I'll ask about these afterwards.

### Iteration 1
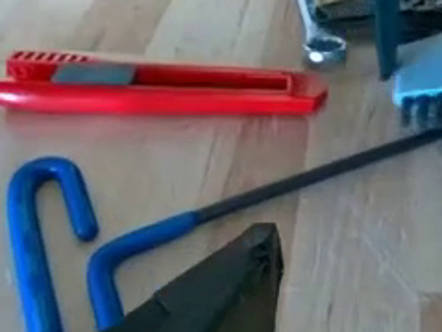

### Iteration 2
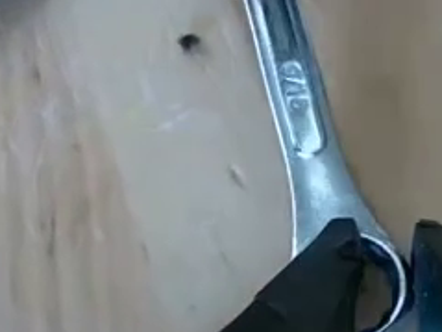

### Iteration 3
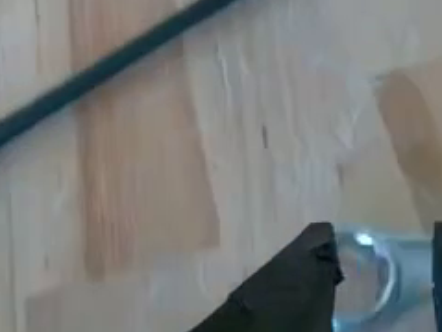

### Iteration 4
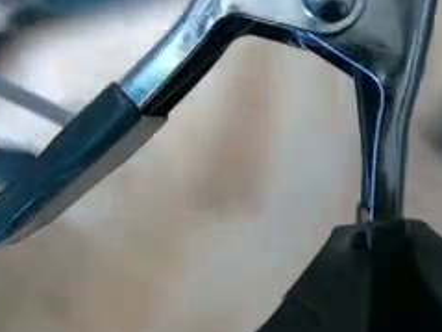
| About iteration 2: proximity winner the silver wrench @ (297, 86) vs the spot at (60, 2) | the silver wrench @ (297, 86) |
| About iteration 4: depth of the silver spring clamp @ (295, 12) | 9 cm |
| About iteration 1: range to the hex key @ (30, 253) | 22 cm |
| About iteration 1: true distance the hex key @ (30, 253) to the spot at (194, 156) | 7 cm |
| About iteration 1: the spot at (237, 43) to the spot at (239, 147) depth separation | 5 cm |
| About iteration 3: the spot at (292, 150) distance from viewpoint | 14 cm |
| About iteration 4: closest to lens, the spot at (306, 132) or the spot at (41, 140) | the spot at (306, 132) |
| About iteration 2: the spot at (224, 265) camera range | 11 cm |
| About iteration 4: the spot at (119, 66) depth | 52 cm |
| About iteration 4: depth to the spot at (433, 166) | 29 cm |
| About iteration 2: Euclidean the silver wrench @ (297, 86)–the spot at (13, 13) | 7 cm |
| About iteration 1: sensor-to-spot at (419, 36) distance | 29 cm |
